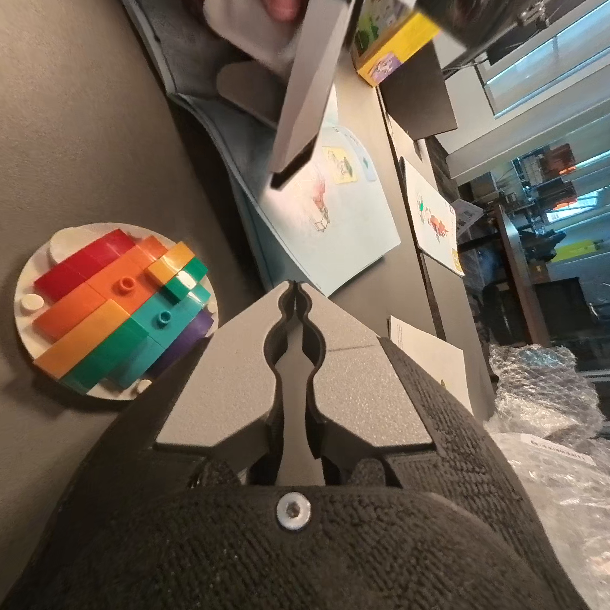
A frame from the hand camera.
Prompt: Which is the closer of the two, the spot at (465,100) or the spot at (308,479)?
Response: Going with the spot at (308,479).

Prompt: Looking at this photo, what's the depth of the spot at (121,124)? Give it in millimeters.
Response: It's roughly 120 mm from the lens.

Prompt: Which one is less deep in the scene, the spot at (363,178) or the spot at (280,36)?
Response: The spot at (280,36) is in front.

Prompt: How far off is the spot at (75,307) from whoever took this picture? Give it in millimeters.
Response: I'd estimate 85 mm.

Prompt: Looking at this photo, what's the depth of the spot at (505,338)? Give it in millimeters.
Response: About 2457 mm.

